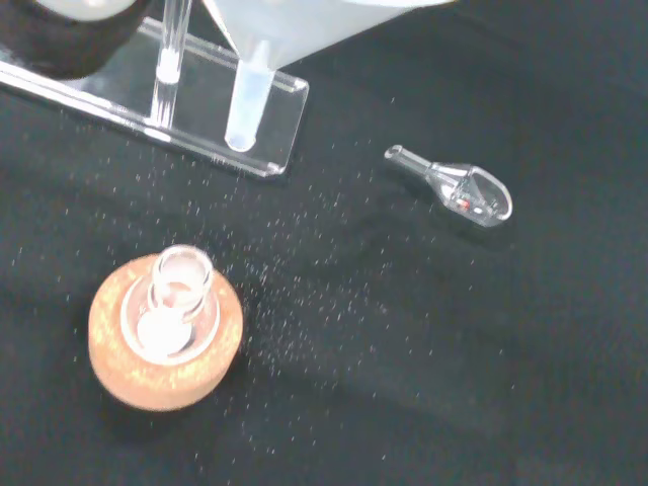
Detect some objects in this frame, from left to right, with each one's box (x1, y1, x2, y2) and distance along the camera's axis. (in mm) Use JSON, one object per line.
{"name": "clear acrylic stand", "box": [0, 0, 309, 177], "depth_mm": 450}
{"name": "glass flask", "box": [120, 245, 220, 366], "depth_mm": 296}
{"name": "glass flask", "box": [385, 145, 512, 228], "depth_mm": 479}

